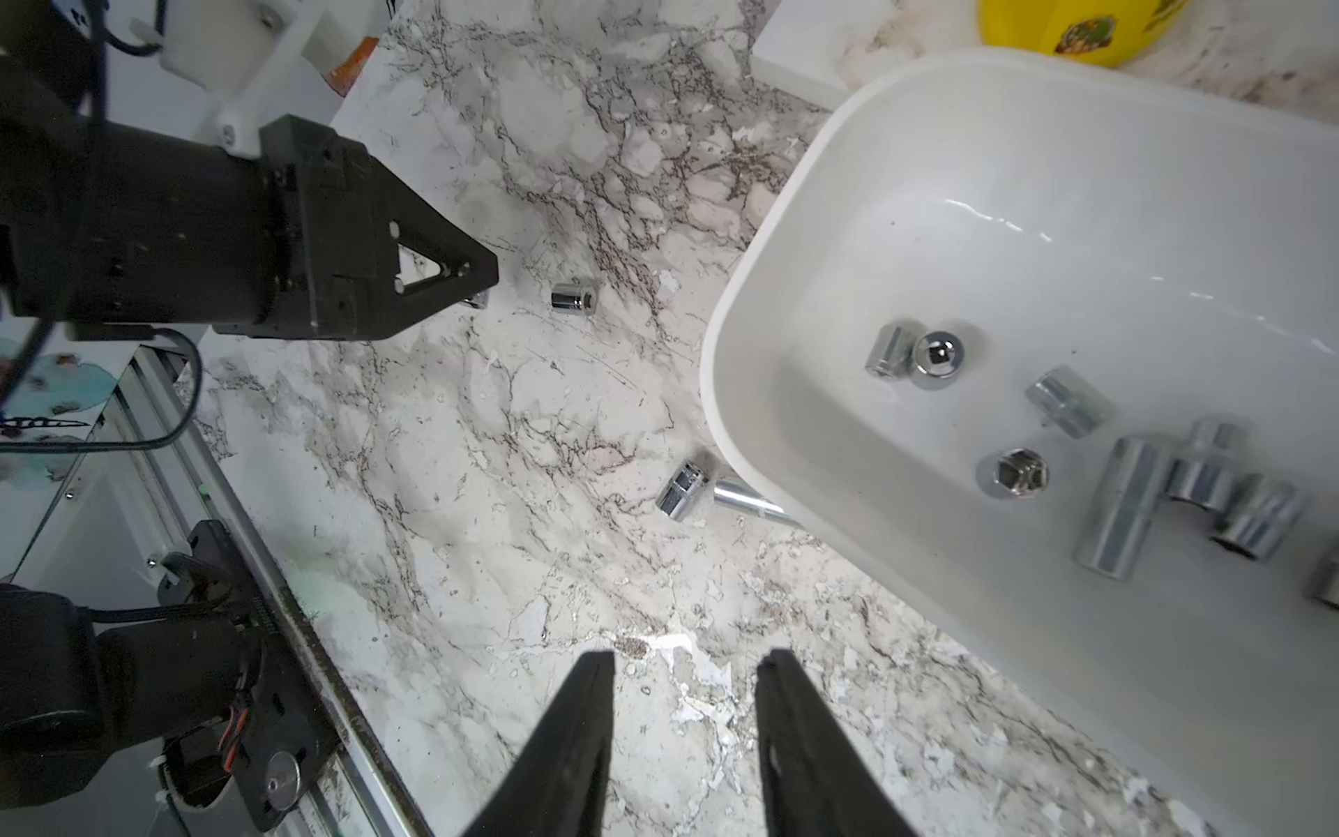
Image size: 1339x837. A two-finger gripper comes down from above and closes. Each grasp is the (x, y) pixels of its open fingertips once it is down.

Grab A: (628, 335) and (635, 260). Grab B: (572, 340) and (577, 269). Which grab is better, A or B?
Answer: B

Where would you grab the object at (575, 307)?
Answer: [[568, 335], [580, 272]]

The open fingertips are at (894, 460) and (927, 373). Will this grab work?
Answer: No

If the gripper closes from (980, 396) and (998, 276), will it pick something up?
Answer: No

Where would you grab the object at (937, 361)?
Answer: [[921, 423], [943, 306]]

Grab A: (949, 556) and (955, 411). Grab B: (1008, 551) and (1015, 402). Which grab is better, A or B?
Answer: B

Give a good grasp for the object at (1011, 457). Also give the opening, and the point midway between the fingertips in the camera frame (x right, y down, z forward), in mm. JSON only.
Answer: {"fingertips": [[991, 428], [1020, 525]], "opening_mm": 36, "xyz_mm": [134, 22, 188]}

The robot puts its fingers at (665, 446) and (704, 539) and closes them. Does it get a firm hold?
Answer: Yes

